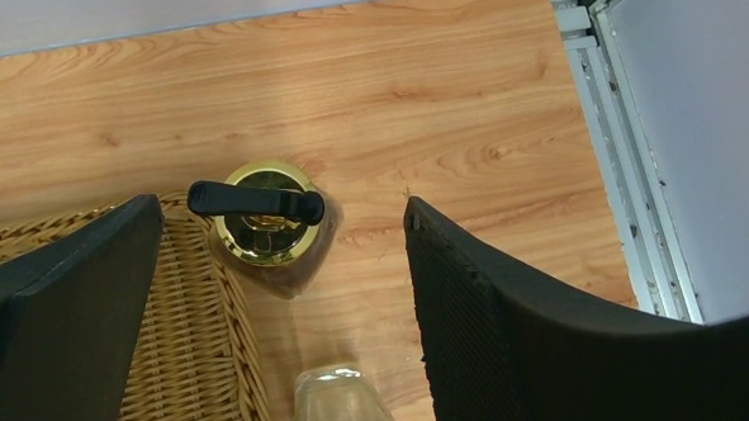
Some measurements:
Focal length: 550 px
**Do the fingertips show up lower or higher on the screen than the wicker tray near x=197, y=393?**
higher

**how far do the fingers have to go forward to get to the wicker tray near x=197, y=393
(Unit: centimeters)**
3.2

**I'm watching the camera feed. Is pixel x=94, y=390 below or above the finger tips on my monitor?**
below

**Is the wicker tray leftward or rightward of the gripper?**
left

